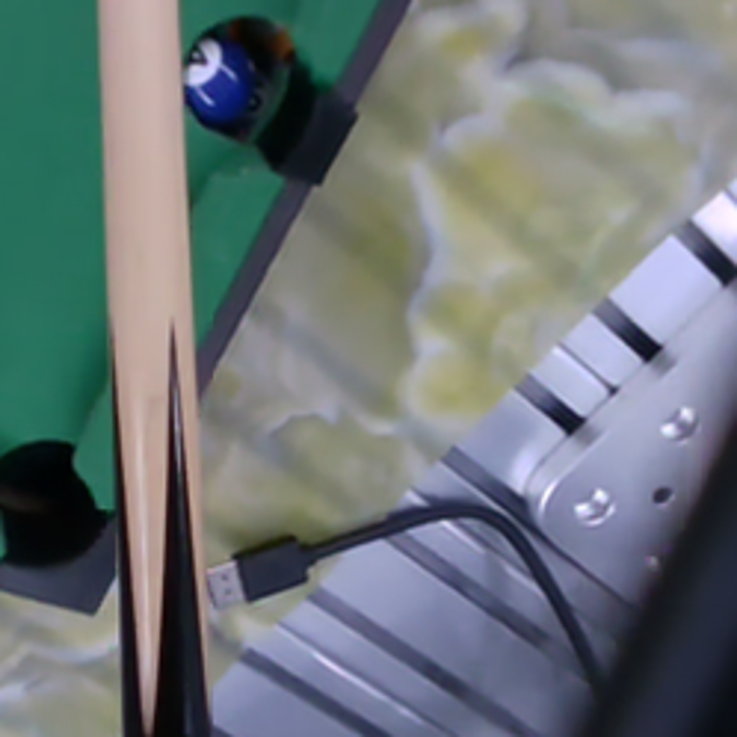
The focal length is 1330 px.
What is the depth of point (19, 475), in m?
0.441
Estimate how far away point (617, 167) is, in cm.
48.0
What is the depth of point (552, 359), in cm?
51.6
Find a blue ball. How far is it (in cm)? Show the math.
Location: (220, 75)
Endpoints: (221, 39), (221, 128)
Size in pixels = 128 - 39 = 89 px
Real size ~ 2.5 cm
Depth = focal length * real size / size in pixels = 1330 * 2.5 / 89 = 37.4 cm
